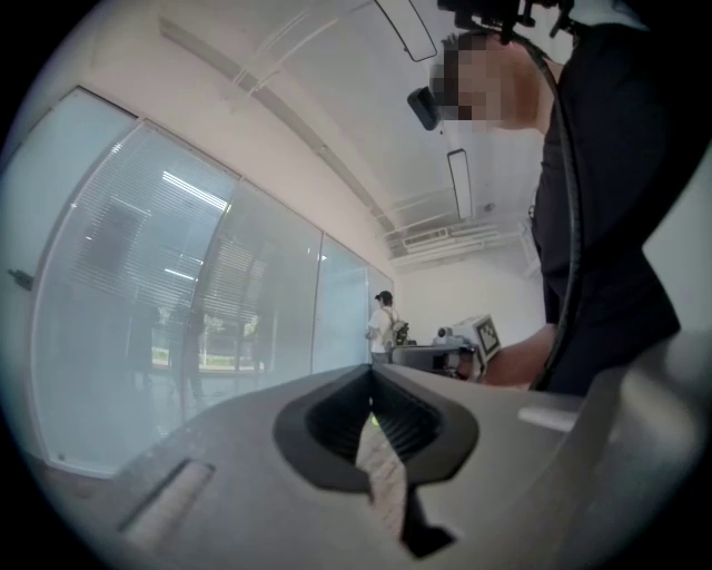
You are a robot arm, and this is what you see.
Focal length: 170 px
Can you tell how far the point at <226, 202> is from the camera (m)? -> 1.00 meters
Who's closer to the camera, the point at <342, 337> or the point at <350, 217>? -> the point at <342, 337>
Distance of the point at <455, 239> from the lens (m)? -> 2.73 meters
How far is it from the point at <241, 272> over to the point at <350, 217> (m)? -> 1.82 meters
the depth at the point at <387, 199> (m)? -> 2.69 meters
how far away is the point at <241, 272> from the camera in this shot
In m, please. -> 1.07 meters
Find the distance between the point at <507, 193> and the camera. In m, please. -> 2.10 meters
